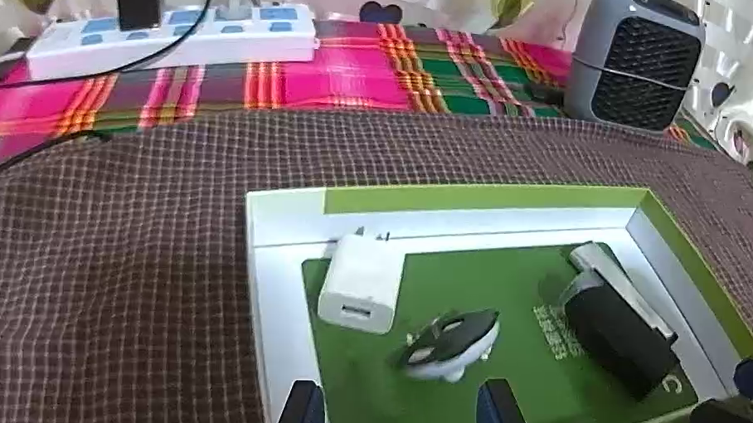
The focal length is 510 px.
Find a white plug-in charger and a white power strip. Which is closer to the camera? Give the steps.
White plug-in charger: pixel (358, 295), depth ≈ 21.4 cm
White power strip: pixel (275, 33), depth ≈ 38.5 cm
Compare the depths: 21.4 < 38.5
Closer: white plug-in charger
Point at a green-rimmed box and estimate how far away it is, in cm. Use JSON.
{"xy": [483, 247], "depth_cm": 27.7}
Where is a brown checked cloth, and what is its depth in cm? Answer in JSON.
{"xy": [36, 356], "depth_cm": 18.1}
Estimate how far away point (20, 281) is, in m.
0.207
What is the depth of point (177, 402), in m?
0.185
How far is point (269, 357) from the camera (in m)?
0.208
